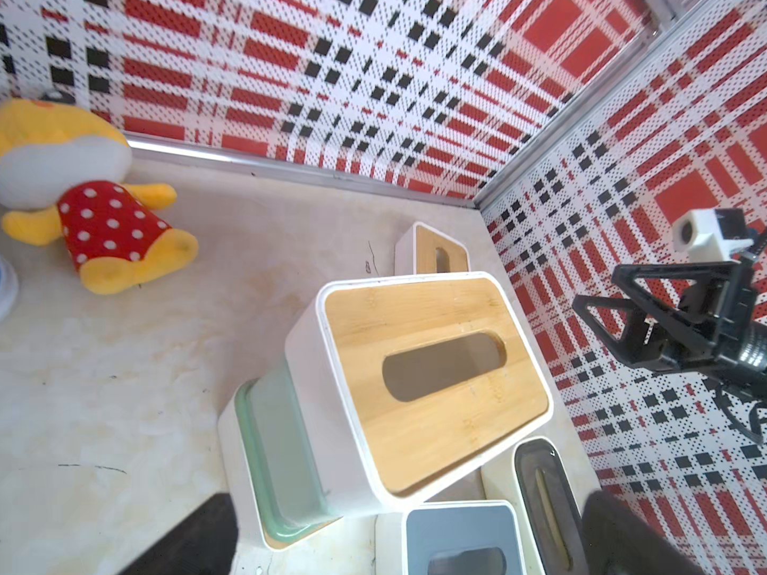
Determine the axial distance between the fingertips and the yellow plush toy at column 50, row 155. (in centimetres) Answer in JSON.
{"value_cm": 28.1}
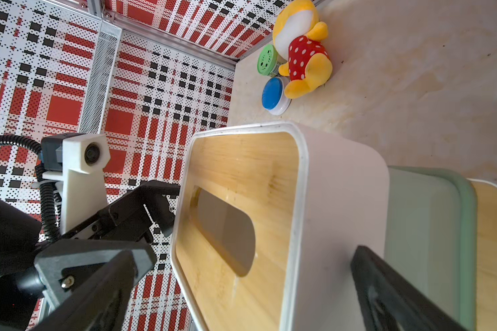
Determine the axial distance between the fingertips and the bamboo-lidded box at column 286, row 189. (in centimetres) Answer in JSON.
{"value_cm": 1.5}
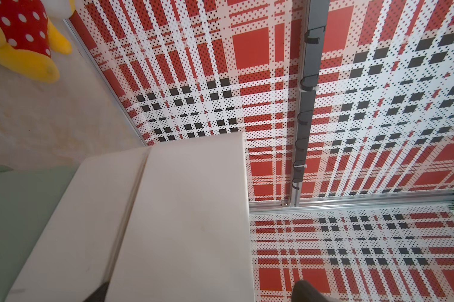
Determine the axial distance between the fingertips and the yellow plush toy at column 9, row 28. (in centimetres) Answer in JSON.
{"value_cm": 23.6}
